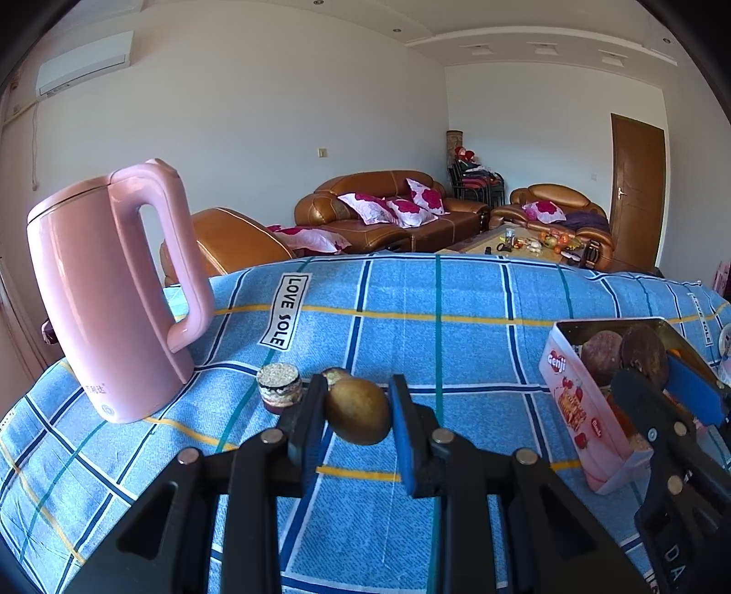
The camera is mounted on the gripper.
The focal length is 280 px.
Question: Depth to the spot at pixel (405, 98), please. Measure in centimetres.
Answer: Roughly 280.1 centimetres.

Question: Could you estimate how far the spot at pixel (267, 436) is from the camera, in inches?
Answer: Roughly 3.0 inches.

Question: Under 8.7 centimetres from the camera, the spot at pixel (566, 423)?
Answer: Nope.

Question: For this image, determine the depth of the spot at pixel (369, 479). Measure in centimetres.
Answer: Roughly 15.3 centimetres.

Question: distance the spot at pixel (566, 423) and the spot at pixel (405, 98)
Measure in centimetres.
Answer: Roughly 392.5 centimetres.

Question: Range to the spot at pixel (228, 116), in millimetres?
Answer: Roughly 1633 millimetres.

